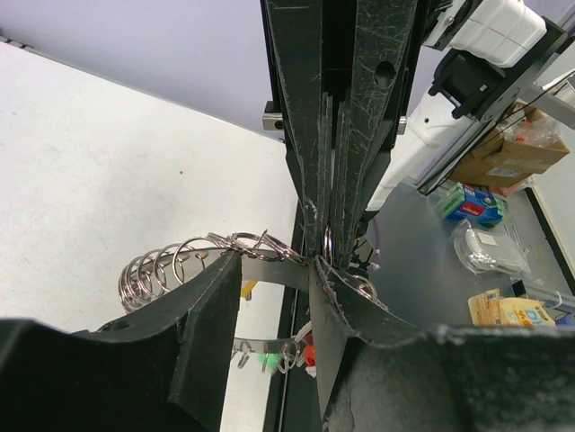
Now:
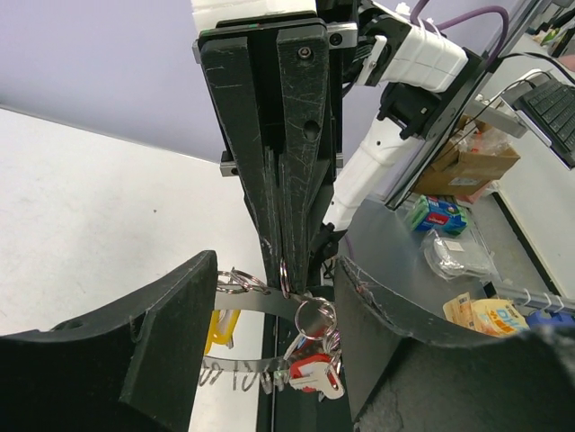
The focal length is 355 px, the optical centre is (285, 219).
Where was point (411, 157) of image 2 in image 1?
[451, 142]
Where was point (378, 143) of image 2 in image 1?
[426, 120]
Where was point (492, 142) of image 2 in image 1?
[541, 133]
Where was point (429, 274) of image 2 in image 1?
[456, 266]
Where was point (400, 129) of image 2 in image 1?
[453, 106]
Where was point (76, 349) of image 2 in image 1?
on the gripper
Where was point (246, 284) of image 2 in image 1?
moved
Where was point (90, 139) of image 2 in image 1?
[120, 92]
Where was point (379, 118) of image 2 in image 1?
[431, 92]
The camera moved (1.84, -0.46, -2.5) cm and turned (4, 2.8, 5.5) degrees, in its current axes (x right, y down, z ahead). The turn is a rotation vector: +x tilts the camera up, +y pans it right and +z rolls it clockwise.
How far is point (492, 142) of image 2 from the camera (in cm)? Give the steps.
In image 1: (541, 133)
Lens distortion: small
Corrected for the turn = (541, 133) rotated by (-4, -2.8, -5.5) degrees = (504, 139)
Parallax in x = 504 − 492 = 12 px
Pixels from centre = 504 − 285 = 219 px
Depth = (focal length × move right − pixels from centre × move ahead) ÷ parallax = (355 × 1.84 − 219 × (-2.5)) ÷ 12 = (653.2 − (-547.5)) ÷ 12 = 1200.7 ÷ 12 = 100.1 cm
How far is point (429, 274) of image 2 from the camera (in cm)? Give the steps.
In image 1: (456, 266)
Lens distortion: small
Corrected for the turn = (456, 266) rotated by (-4, -2.8, -5.5) degrees = (442, 274)
Parallax in x = 442 − 429 = 13 px
Pixels from centre = 442 − 285 = 157 px
Depth = (focal length × move right − pixels from centre × move ahead) ÷ parallax = (355 × 1.84 − 157 × (-2.5)) ÷ 13 = (653.2 − (-392.5)) ÷ 13 = 1045.7 ÷ 13 = 80.4 cm
